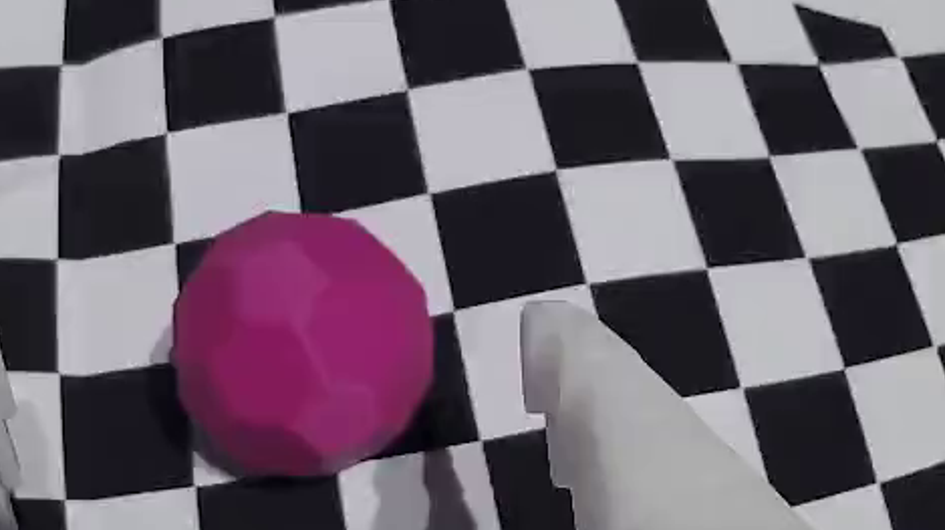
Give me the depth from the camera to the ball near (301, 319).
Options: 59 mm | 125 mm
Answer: 125 mm
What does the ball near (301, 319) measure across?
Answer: 32 mm
